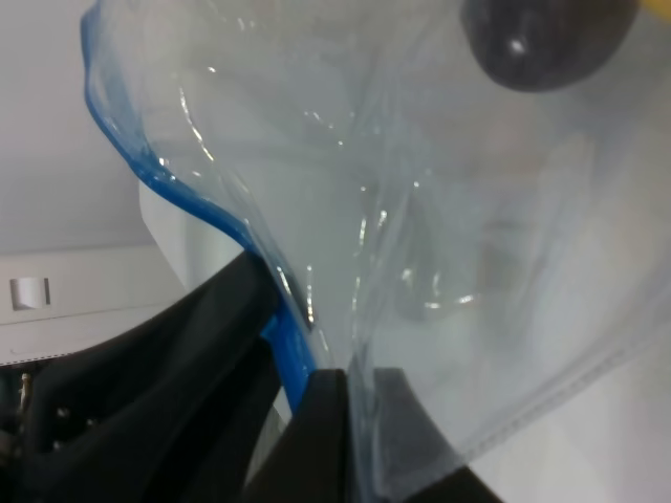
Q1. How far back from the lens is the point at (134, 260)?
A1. 1.457 m.

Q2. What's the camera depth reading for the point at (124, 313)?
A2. 1.482 m.

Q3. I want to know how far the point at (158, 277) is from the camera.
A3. 1.468 m.

